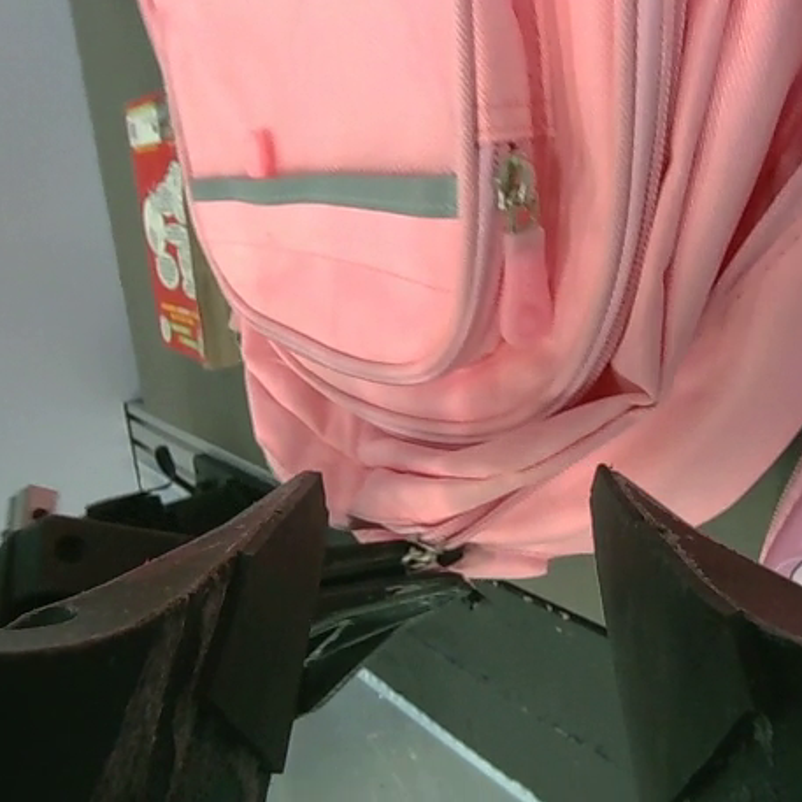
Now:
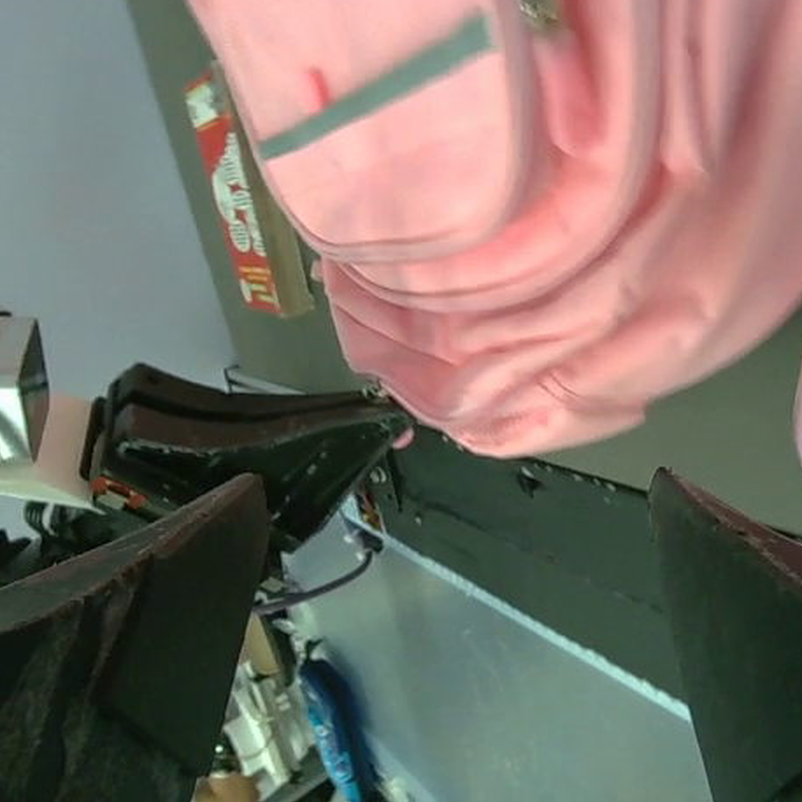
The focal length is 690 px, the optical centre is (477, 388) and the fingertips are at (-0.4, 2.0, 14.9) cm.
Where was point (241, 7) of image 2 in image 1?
[198, 39]
